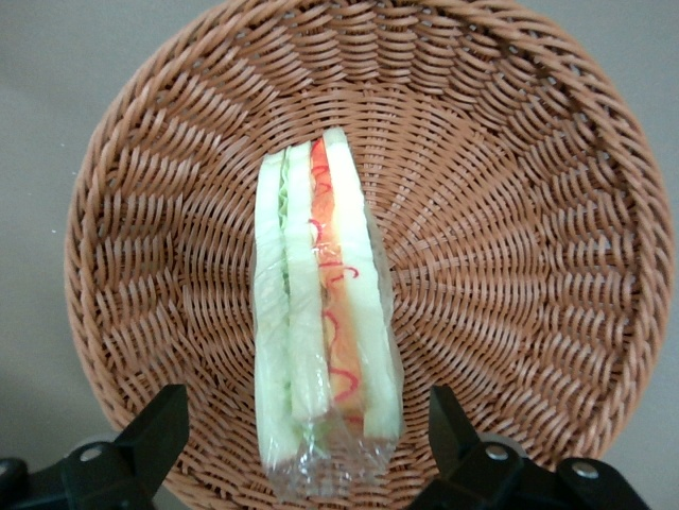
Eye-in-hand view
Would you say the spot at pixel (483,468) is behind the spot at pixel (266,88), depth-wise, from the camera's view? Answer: No
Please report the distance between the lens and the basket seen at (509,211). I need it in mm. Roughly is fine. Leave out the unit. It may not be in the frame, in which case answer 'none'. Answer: 230
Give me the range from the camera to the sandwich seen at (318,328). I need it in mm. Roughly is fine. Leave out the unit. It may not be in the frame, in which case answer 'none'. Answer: 147
